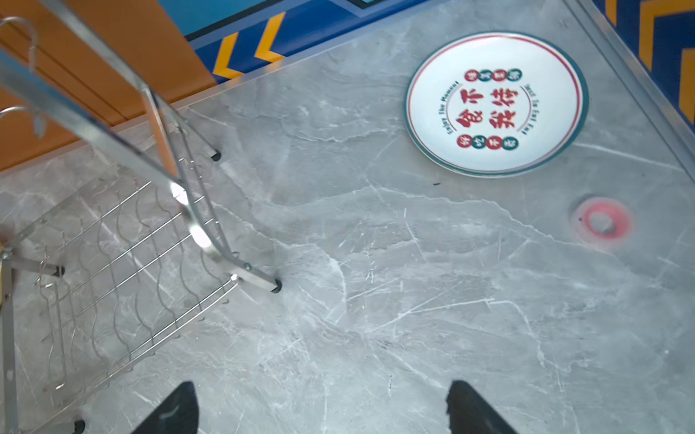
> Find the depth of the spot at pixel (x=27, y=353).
432 mm
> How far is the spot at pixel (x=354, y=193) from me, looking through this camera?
414 mm
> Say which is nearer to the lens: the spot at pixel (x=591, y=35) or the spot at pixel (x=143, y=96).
the spot at pixel (x=143, y=96)
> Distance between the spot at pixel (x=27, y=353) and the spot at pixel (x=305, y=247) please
455 mm
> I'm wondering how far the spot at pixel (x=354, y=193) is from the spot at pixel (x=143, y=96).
269 mm
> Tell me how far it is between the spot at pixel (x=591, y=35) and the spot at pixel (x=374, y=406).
497 mm
